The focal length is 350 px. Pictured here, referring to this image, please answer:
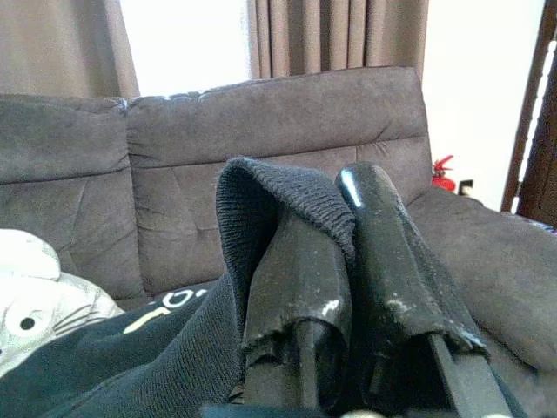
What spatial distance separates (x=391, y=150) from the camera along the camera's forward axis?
1010mm

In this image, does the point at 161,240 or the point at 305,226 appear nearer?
the point at 305,226

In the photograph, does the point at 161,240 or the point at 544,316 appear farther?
the point at 161,240

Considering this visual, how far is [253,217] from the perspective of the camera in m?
0.08

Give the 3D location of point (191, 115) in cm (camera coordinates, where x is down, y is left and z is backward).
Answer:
(-22.9, 22.7, -91.5)

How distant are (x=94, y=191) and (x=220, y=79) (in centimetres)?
54.6

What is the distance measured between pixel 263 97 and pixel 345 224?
92.9cm

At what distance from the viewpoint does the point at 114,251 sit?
871mm

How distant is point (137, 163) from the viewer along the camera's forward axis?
91.4 centimetres

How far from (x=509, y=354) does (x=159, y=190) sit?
2.729 ft

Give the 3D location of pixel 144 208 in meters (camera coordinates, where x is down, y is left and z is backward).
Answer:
(0.011, 0.344, -0.901)

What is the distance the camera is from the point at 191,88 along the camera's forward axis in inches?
45.20

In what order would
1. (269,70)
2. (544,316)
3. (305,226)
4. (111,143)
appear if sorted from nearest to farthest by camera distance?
(305,226)
(544,316)
(111,143)
(269,70)

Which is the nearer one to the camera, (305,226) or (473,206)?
(305,226)

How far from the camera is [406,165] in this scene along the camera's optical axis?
1.01m

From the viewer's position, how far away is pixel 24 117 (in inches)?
32.44

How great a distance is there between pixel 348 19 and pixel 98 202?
926 millimetres

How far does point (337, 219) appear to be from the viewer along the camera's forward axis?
2.58 inches

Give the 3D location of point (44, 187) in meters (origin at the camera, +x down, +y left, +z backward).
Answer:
(-0.039, 0.555, -0.834)

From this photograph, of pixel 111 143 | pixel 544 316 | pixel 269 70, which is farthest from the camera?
pixel 269 70

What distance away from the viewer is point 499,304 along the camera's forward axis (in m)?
0.66

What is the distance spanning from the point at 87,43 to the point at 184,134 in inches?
17.03

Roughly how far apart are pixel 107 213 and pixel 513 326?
897mm
